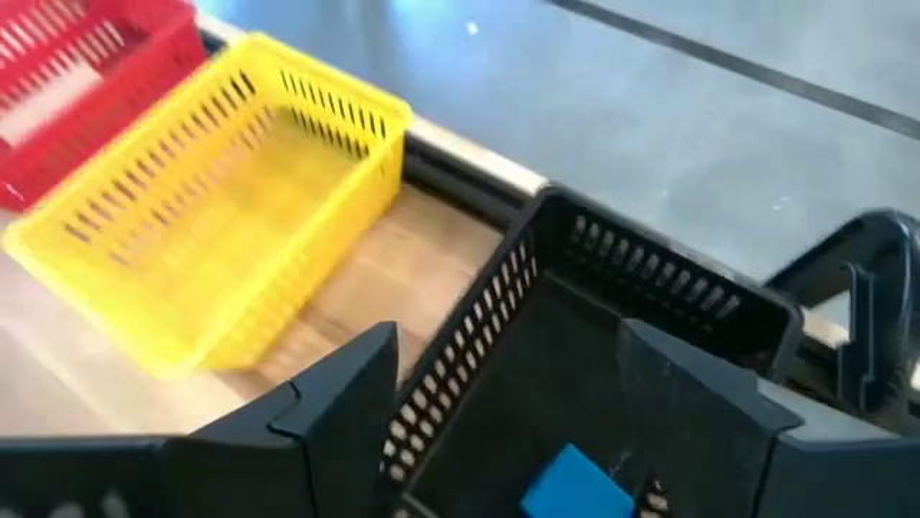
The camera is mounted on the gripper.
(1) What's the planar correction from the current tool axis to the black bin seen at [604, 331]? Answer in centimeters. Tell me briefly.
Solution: Move 5.5 centimeters right and 5.4 centimeters down.
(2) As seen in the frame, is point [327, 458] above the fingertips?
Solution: No.
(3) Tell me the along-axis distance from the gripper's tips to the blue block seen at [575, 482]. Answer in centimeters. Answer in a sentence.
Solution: The gripper's remaining advance to be level with the blue block seen at [575, 482] is 3.4 centimeters.
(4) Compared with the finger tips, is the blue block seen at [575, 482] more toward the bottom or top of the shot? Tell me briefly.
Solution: The blue block seen at [575, 482] is nearer the bottom of the shot than the finger tips.
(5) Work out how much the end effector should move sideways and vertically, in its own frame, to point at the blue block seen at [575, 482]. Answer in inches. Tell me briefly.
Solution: The gripper should go 1.1 inches right and 3.1 inches down.
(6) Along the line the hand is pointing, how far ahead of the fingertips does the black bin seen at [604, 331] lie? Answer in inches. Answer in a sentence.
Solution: The black bin seen at [604, 331] lies ahead of the gripper tips, along the gripper axis, by 4.0 inches.
